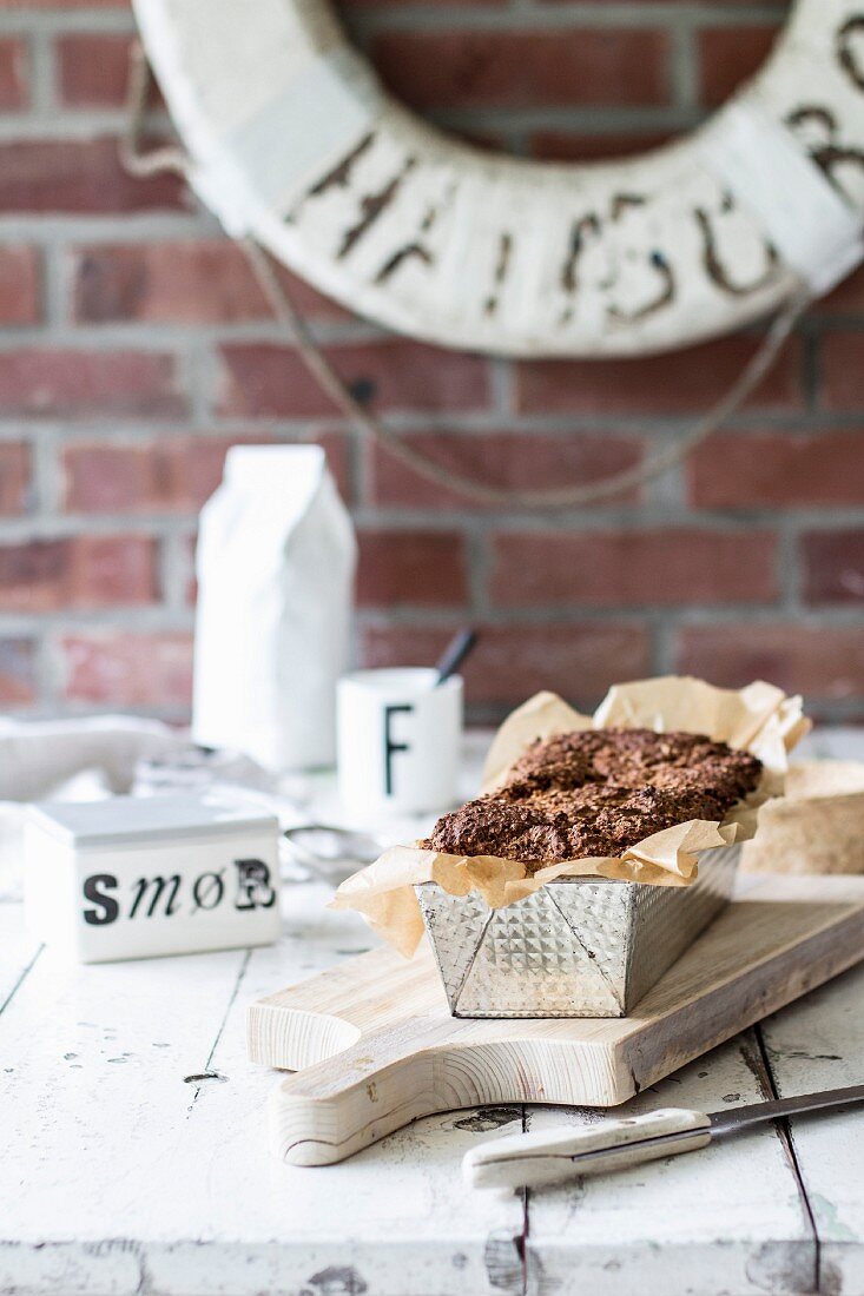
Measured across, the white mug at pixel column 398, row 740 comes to 0.08 meters.
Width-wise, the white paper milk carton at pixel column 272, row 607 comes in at 0.11 meters.
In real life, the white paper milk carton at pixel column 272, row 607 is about 0.22 meters long.
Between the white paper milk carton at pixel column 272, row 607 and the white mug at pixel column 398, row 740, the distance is 0.17 meters.
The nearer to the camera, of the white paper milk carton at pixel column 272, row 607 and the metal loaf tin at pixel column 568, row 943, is the metal loaf tin.
